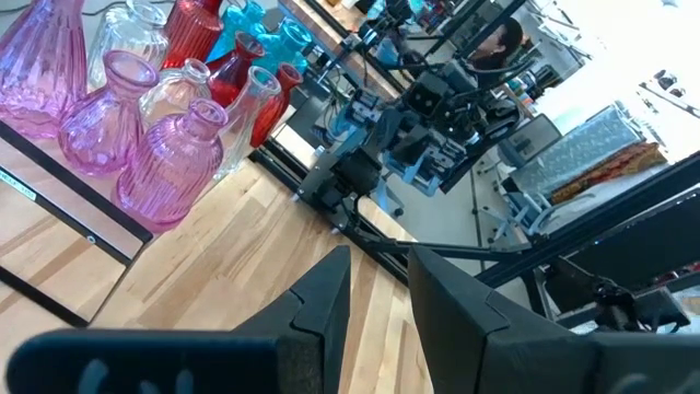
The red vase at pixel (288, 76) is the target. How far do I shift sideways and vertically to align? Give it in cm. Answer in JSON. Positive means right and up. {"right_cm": -9.2, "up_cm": 5.0}
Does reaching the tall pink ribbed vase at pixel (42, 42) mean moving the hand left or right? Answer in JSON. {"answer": "left"}
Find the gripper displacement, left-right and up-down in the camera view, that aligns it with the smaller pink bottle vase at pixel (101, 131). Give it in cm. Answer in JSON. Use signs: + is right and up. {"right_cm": -21.0, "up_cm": 1.1}
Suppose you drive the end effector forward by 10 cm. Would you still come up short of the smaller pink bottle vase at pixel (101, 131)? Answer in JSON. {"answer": true}
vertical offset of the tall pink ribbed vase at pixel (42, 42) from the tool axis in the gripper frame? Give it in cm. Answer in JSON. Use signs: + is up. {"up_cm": 7.6}
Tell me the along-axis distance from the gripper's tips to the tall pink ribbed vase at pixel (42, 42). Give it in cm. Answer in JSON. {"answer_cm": 18.2}
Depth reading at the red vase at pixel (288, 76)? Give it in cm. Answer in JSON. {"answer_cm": 44.3}
